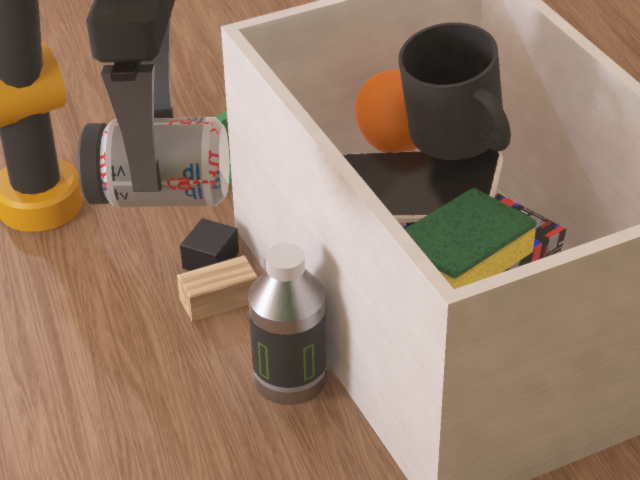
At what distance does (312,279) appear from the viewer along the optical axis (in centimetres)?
108.9

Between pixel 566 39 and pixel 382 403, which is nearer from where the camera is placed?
pixel 382 403

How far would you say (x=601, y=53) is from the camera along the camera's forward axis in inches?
44.30

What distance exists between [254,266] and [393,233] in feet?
1.076

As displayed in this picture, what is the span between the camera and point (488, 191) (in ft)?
3.745

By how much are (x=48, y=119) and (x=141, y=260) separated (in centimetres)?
15.3

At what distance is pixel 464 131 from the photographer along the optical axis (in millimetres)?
1118

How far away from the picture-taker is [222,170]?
94.4cm

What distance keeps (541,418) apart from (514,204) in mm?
209

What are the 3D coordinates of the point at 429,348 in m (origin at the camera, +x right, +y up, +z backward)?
(0.075, -0.074, -0.955)

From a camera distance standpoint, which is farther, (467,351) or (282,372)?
(282,372)

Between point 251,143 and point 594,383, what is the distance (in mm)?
356

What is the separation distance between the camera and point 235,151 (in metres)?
1.234

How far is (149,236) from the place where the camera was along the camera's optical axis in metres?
1.300

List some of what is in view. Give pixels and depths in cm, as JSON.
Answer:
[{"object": "jar", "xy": [178, 157], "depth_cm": 92.5}, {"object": "sponge", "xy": [474, 237], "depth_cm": 105.7}]

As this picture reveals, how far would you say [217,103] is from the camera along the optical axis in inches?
57.60

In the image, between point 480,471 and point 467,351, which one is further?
point 480,471

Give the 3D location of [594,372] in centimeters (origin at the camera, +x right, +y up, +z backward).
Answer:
(20.2, -9.7, -102.5)
